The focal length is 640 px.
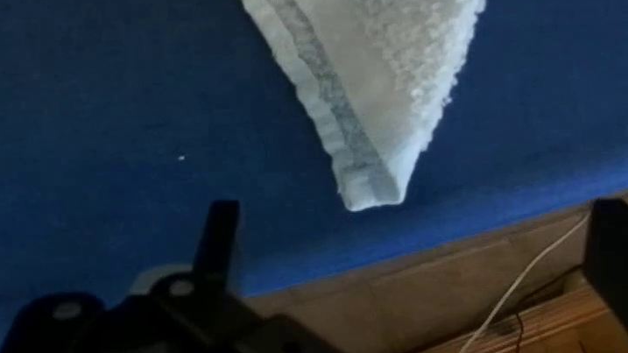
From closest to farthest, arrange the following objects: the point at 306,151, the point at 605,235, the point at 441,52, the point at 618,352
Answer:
the point at 605,235 → the point at 441,52 → the point at 306,151 → the point at 618,352

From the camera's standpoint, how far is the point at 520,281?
1285mm

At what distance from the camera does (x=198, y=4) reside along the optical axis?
179 millimetres

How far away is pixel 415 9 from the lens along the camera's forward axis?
176 millimetres

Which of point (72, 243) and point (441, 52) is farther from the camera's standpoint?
point (72, 243)

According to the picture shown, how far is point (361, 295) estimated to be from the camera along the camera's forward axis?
1286mm

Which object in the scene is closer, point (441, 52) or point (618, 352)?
point (441, 52)

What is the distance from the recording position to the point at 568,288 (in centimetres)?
130.4

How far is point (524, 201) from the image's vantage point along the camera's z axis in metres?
0.210

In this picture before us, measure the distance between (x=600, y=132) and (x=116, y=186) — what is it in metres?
0.152

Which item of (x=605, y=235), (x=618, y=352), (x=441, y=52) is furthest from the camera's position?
(x=618, y=352)

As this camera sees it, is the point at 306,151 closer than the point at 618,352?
Yes

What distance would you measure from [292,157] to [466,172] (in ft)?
0.181

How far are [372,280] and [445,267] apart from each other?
143 mm

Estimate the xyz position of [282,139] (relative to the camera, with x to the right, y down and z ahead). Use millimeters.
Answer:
(-10, -12, 199)

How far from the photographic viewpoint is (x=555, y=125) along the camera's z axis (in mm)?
197

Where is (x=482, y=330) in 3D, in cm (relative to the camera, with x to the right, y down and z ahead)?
(32.7, 29.9, 128.4)

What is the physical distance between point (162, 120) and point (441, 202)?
9.3 centimetres

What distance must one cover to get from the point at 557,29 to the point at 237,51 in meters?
0.091

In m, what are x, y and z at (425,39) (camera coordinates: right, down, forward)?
(0.031, -0.038, 0.179)

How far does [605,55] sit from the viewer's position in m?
0.186

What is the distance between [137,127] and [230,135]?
0.029 meters

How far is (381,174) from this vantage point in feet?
0.652
